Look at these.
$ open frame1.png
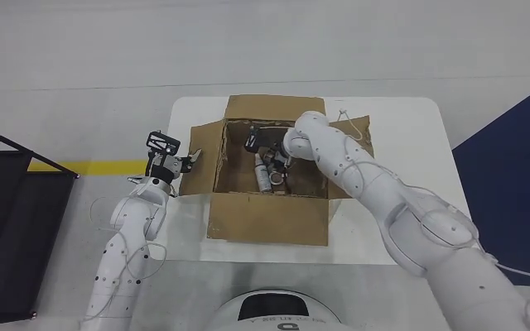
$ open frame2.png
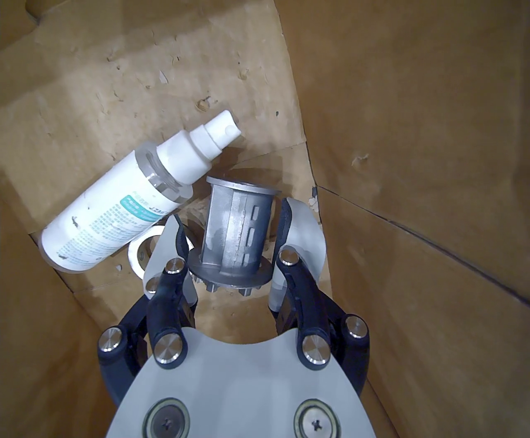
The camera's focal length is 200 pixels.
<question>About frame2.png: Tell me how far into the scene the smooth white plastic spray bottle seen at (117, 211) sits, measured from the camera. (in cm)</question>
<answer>10.5 cm.</answer>
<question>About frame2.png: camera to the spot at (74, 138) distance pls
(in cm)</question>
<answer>12.0 cm.</answer>
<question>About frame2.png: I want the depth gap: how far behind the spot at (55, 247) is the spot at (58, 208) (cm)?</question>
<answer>2.3 cm.</answer>
